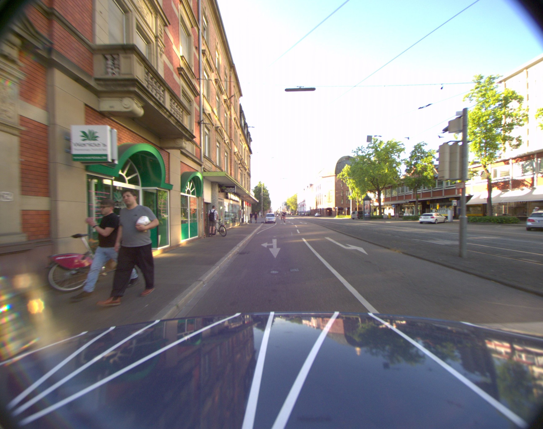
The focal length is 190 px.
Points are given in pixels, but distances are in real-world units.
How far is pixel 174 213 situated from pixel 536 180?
119ft

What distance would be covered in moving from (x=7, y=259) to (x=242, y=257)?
18.0 ft

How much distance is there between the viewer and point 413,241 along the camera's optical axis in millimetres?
9970

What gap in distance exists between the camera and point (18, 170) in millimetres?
3239

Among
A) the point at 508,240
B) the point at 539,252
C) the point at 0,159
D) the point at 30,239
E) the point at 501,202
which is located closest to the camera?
the point at 0,159

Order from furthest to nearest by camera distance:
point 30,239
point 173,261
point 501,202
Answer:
point 501,202, point 173,261, point 30,239

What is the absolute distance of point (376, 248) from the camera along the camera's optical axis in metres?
8.48

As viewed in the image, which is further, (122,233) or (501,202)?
(501,202)

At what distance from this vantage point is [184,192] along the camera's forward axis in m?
9.14

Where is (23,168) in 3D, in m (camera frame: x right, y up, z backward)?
(-4.32, 0.82, -3.30)

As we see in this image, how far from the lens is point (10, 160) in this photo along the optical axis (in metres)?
3.13

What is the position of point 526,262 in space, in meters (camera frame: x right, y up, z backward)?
(7.68, -1.40, -5.76)

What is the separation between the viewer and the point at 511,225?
20.5m

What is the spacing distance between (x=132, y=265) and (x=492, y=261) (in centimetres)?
970

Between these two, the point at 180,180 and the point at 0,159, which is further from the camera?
the point at 180,180

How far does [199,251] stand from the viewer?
27.0 ft

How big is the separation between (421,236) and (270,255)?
1088 cm

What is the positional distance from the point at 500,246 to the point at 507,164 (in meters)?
25.7

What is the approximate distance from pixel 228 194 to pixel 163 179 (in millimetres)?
8962

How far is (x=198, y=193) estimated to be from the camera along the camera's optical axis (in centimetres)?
1042

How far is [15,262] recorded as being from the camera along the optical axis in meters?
3.08

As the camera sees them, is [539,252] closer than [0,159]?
No

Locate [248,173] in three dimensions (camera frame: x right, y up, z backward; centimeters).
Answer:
(-386, 693, -3091)
